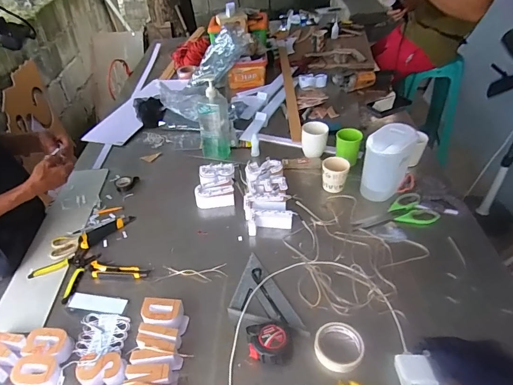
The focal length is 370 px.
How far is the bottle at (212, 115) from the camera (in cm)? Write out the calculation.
Opposite edges: (210, 80), (219, 159)
True size: about 26.0 cm
Size in the image = sqrt((219 - 210)^2 + (159 - 80)^2) = 80 px
Distance = focal length * true size / size in the image = 370 * 26.0 / 80 = 120.2 cm
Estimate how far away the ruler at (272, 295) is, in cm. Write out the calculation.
Opposite edges: (249, 255), (307, 336)
True size: about 21.9 cm
Size in the image = sqrt((307 - 249)^2 + (336 - 255)^2) = 100 px
Distance = focal length * true size / size in the image = 370 * 21.9 / 100 = 81.0 cm
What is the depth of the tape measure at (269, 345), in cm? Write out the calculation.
Opposite edges: (248, 343), (292, 343)
True size: about 8.5 cm
Size in the image = 292 - 248 = 44 px
Distance = focal length * true size / size in the image = 370 * 8.5 / 44 = 71.5 cm
